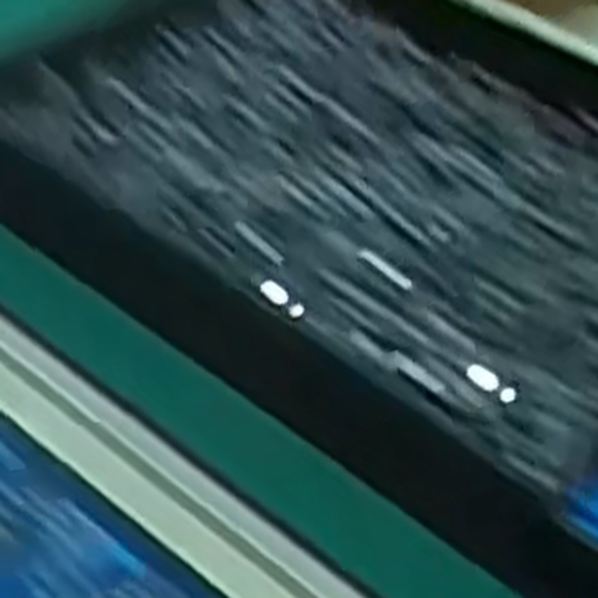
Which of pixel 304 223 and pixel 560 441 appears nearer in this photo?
pixel 560 441

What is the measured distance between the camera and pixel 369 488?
0.308m

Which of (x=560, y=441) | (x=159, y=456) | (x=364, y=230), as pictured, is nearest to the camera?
(x=560, y=441)

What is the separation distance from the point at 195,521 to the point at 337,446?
0.135 ft

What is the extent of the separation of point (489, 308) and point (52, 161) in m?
0.131

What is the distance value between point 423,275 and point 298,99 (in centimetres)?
9.0

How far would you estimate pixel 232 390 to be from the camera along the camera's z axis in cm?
32.7

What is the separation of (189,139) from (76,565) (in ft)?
0.467

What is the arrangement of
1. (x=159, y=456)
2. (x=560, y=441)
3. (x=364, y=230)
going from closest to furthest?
(x=560, y=441)
(x=159, y=456)
(x=364, y=230)

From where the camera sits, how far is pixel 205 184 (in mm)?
380

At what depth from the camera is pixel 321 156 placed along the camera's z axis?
391mm

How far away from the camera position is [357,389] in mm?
293

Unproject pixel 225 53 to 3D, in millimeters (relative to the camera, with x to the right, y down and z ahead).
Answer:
(-24, -79, 422)

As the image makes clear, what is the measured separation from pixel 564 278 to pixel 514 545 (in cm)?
8.1

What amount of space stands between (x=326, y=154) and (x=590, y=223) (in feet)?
0.265

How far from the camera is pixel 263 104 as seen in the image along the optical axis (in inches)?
16.05

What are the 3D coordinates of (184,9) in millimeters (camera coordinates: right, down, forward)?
(-38, -94, 429)

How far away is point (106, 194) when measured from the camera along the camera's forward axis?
363 millimetres

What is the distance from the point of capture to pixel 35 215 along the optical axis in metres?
0.376

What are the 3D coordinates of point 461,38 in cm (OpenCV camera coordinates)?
(5.4, -8.7, 44.0)

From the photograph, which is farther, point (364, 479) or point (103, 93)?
point (103, 93)

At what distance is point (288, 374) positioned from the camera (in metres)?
0.314

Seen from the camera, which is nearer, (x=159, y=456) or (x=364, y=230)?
(x=159, y=456)
